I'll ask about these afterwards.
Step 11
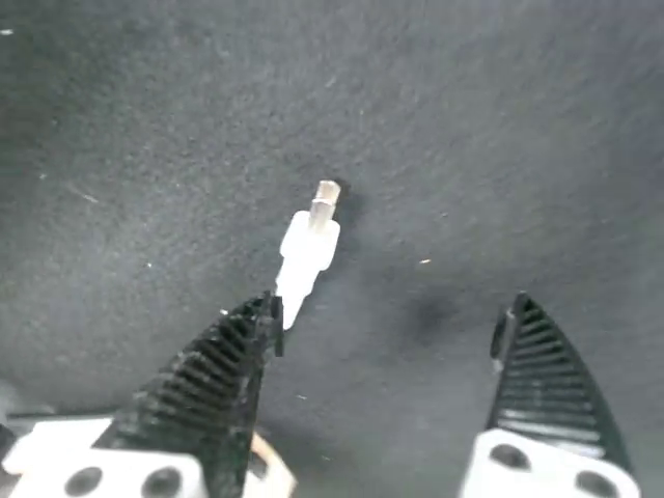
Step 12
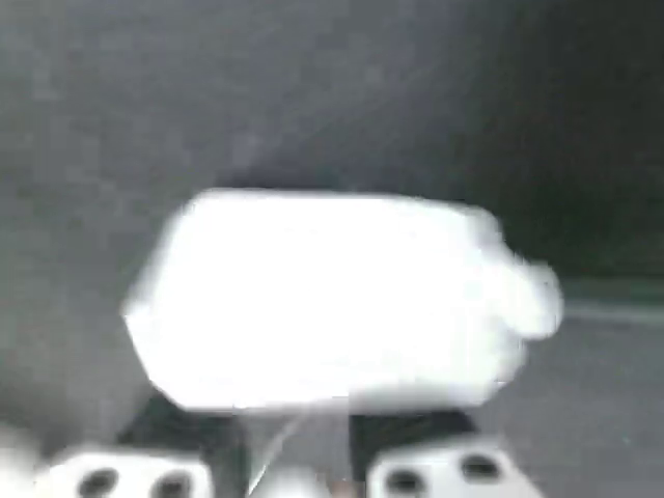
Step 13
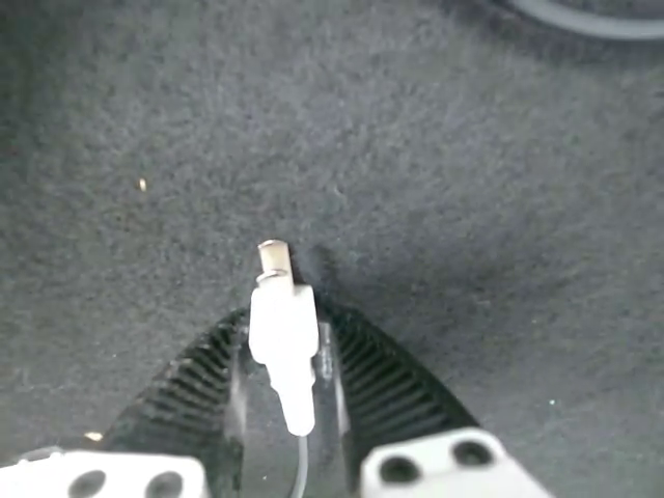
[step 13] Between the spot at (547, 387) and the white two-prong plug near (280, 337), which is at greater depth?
the spot at (547, 387)

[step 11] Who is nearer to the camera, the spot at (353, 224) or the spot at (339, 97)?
the spot at (339, 97)

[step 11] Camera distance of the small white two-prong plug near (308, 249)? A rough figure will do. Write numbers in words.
fifteen centimetres

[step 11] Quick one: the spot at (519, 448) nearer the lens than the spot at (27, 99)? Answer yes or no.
yes

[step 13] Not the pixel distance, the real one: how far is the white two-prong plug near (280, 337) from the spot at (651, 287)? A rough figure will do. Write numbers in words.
eleven centimetres

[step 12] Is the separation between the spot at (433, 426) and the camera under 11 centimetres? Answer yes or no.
yes

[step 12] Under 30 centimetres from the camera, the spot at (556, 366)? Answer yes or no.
yes

